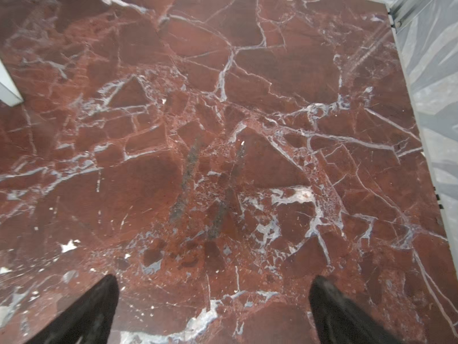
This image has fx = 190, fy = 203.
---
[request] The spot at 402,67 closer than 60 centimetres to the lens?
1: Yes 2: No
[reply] 1
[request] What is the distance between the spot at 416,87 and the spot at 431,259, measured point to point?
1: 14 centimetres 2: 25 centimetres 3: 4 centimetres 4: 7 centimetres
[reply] 2
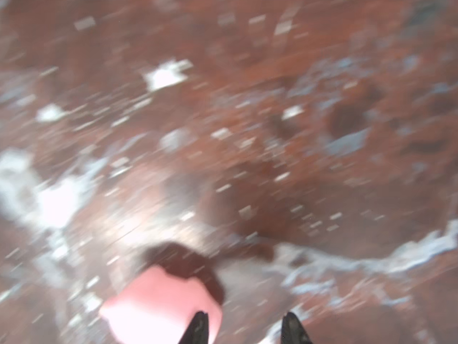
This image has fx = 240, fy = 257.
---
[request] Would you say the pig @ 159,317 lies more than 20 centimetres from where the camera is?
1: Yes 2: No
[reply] 2
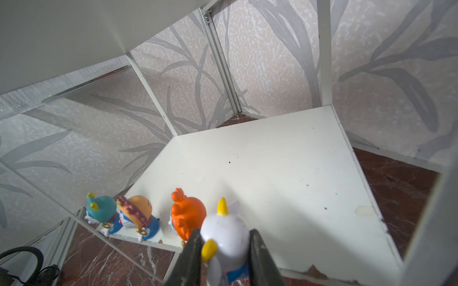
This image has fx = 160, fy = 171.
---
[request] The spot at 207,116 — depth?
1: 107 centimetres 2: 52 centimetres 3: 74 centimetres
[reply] 3
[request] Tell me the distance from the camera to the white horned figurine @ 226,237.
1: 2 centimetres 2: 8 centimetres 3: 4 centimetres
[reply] 2
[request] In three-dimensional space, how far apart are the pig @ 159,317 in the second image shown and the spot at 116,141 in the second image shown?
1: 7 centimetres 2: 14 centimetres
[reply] 1
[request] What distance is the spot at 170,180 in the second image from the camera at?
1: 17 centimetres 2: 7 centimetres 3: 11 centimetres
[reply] 3
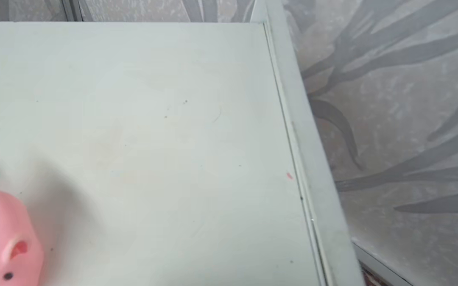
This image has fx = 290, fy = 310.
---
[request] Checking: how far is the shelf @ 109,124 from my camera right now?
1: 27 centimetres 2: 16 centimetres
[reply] 2
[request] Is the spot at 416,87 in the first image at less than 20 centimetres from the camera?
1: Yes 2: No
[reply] 2
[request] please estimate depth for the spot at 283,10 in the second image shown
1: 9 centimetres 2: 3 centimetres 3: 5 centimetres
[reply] 1
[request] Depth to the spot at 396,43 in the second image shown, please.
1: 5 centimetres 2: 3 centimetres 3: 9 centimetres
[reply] 3
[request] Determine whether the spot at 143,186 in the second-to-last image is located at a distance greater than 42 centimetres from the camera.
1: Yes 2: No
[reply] 2
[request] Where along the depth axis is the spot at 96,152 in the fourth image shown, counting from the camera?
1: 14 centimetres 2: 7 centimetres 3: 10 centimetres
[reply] 1
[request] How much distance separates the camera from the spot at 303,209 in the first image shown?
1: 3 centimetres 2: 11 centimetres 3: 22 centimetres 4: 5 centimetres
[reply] 3
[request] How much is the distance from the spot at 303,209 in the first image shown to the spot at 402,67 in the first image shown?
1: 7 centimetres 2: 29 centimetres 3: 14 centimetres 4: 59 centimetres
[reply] 2
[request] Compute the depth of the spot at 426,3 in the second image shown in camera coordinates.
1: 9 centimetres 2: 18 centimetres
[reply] 1
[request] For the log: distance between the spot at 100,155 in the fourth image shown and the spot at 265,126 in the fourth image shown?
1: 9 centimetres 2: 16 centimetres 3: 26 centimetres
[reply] 1
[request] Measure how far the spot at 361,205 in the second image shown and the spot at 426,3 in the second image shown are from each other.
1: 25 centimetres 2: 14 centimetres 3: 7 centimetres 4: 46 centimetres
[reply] 3
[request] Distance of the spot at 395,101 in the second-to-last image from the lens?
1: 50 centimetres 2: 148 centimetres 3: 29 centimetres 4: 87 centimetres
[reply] 3
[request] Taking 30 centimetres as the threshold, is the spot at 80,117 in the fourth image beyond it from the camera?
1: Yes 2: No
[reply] 2
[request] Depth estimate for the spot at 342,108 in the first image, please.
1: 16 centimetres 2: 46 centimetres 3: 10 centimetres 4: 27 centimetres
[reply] 4
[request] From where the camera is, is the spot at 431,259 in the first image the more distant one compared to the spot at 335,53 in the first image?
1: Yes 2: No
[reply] 2
